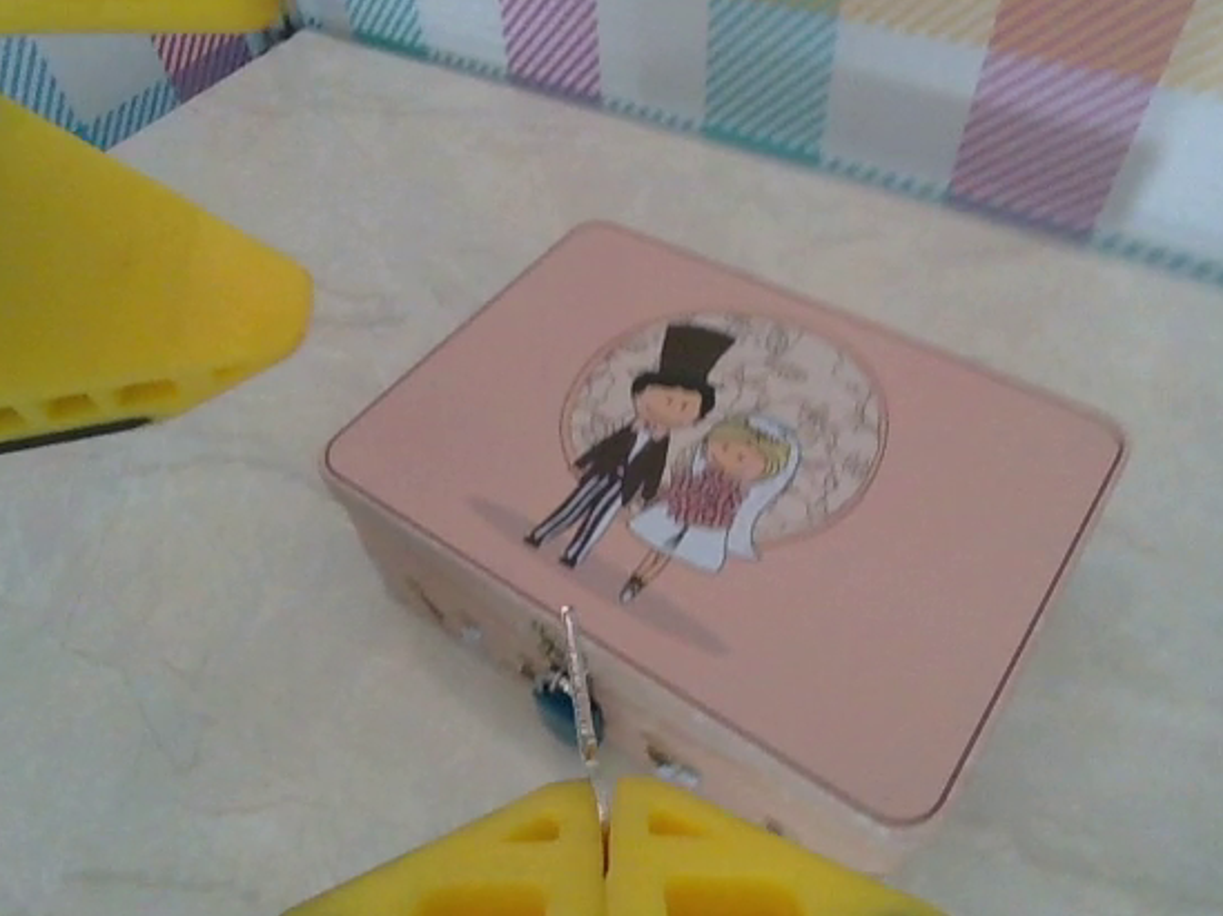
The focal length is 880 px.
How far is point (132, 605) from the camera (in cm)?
39.5
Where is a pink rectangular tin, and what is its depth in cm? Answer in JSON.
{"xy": [809, 524], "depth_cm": 29.0}
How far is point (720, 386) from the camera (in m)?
0.331
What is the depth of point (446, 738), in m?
0.345
